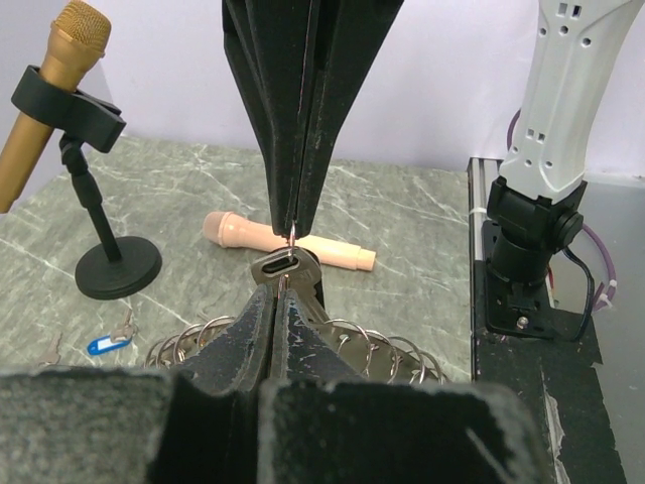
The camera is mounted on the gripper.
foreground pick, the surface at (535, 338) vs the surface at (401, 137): surface at (535, 338)
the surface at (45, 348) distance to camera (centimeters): 47.1
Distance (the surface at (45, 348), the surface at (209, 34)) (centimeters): 56.2
